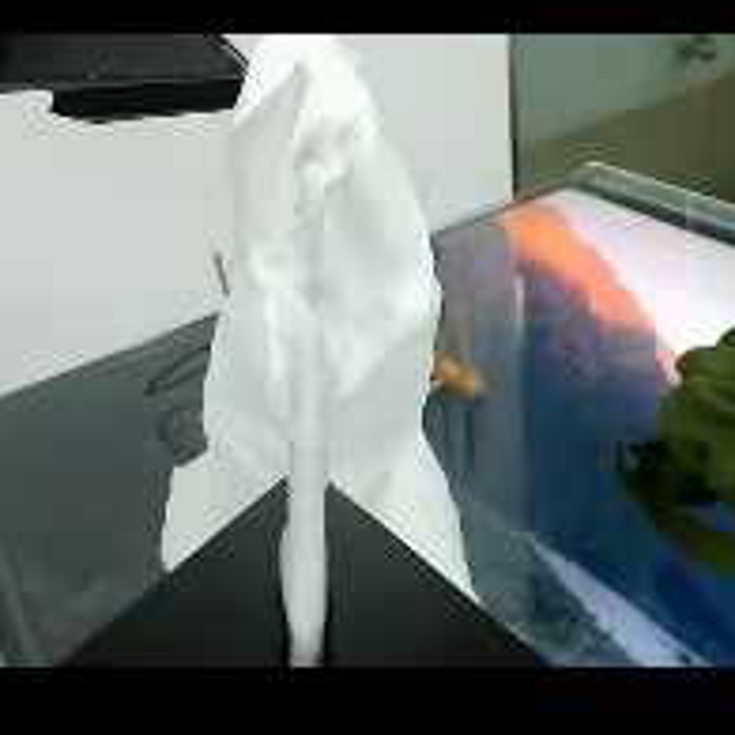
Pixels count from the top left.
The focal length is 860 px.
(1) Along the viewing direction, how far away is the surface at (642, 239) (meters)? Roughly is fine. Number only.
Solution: 1.13
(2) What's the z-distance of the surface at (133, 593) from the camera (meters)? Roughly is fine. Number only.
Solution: 0.71
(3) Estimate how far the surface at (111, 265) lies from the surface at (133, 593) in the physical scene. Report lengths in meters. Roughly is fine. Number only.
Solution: 0.46
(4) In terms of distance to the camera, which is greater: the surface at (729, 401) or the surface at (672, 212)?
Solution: surface at (672, 212)
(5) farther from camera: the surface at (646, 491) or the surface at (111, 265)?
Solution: surface at (111, 265)
